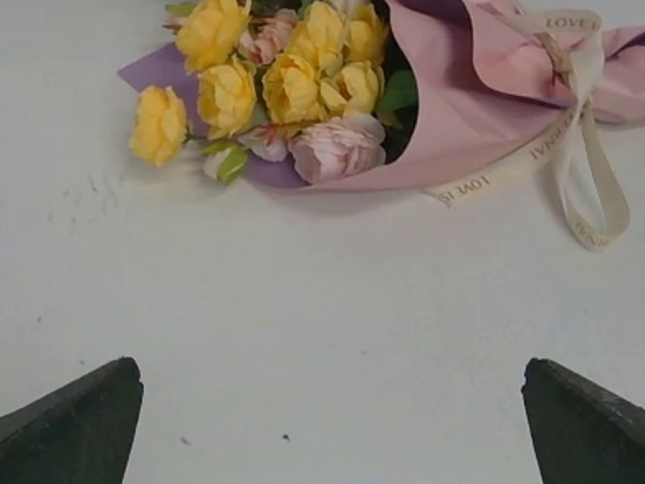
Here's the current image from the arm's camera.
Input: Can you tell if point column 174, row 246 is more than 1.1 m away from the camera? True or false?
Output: False
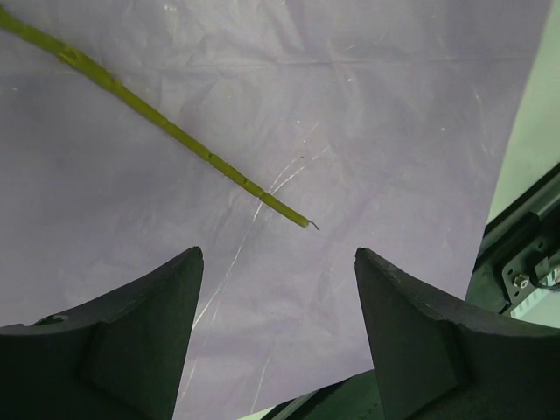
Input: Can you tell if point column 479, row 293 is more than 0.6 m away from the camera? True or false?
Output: False
